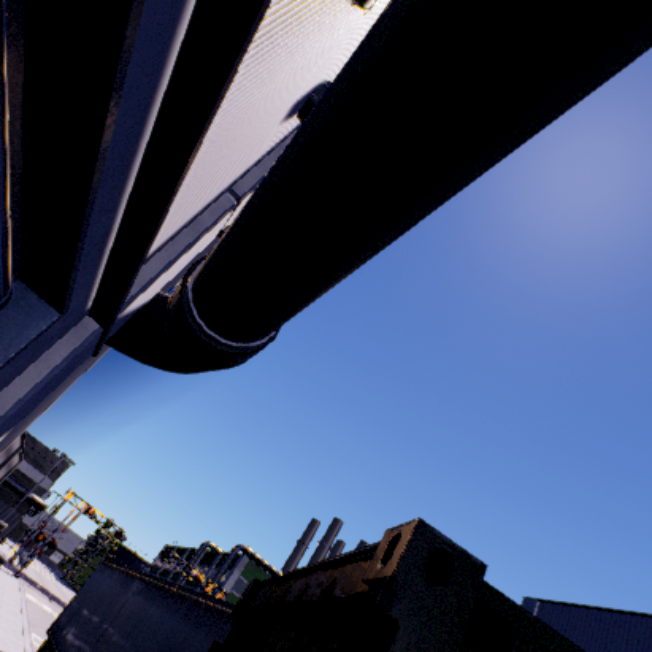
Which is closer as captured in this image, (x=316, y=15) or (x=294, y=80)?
(x=316, y=15)

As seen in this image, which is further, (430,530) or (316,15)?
(316,15)

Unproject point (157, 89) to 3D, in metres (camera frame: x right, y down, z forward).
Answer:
(-0.84, -1.16, 2.60)

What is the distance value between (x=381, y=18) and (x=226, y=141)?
2249 mm

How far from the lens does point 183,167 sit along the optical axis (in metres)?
3.01

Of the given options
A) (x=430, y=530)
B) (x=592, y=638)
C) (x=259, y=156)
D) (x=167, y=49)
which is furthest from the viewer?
(x=592, y=638)

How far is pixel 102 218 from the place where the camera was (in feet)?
11.0

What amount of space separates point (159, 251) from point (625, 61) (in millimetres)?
4931

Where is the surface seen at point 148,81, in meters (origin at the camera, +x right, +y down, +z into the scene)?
(-0.84, -1.13, 2.44)

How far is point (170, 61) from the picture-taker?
2479 mm

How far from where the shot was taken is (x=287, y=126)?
6845 millimetres

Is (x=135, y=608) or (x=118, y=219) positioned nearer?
(x=118, y=219)

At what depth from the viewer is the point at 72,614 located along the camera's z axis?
15.7 metres

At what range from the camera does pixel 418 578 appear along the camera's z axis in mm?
993

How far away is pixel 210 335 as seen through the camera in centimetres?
528

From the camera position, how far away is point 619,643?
23541 millimetres

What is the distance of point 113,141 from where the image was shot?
2620mm

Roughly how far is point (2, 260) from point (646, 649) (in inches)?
1169

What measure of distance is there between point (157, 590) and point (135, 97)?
11.3 metres

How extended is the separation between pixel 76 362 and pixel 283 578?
14.4 ft

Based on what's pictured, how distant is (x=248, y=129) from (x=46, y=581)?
85.4 metres

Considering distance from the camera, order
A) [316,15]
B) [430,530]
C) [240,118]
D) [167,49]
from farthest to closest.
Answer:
[240,118]
[316,15]
[167,49]
[430,530]

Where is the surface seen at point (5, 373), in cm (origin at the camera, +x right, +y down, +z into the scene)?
(-278, 43, 432)
